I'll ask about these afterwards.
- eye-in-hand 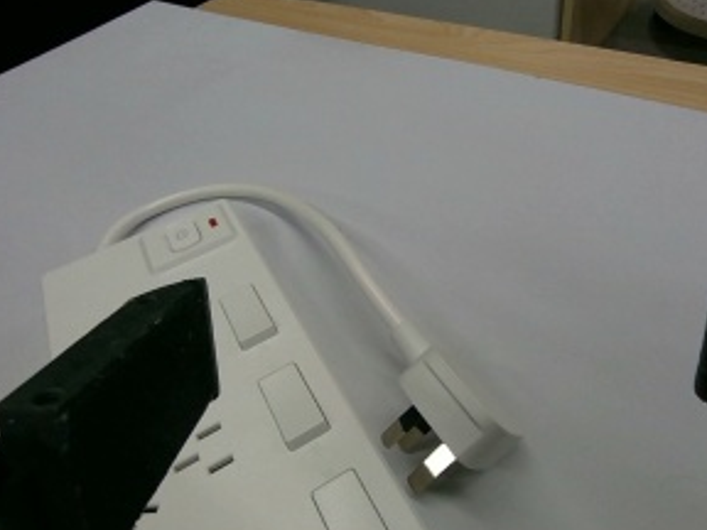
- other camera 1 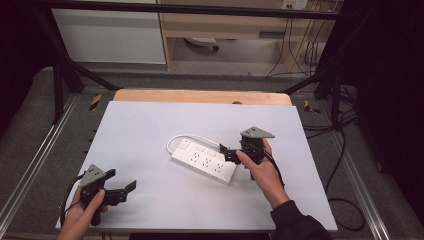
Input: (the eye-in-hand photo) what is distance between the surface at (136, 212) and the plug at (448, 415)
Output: I get 21.0 centimeters.
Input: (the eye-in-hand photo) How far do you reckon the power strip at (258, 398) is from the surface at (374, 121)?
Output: ~20.7 centimeters
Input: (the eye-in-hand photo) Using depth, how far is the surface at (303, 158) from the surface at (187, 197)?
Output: Roughly 6.7 centimeters.
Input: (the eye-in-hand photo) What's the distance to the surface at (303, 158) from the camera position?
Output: The surface at (303, 158) sits about 31.3 centimeters away.
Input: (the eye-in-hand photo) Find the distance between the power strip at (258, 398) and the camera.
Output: 17.6 centimeters or so.
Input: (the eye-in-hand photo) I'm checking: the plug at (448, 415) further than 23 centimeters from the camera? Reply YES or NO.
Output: NO.
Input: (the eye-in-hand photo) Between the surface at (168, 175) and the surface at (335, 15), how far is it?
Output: It's about 27.7 centimeters.
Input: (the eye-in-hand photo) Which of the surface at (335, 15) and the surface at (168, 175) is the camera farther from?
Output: The surface at (335, 15) is the farther one.
